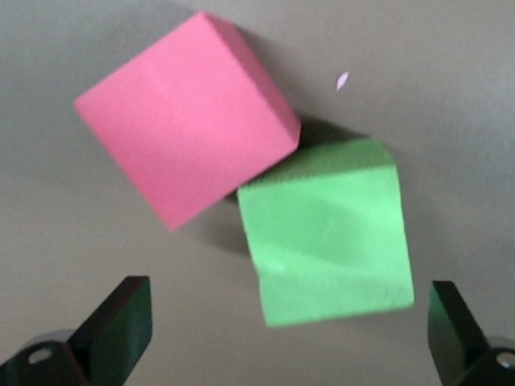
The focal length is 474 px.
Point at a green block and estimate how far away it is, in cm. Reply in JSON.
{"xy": [326, 246], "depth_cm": 18.1}
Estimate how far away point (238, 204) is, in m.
0.24
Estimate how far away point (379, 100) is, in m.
0.23
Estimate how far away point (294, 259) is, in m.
0.18
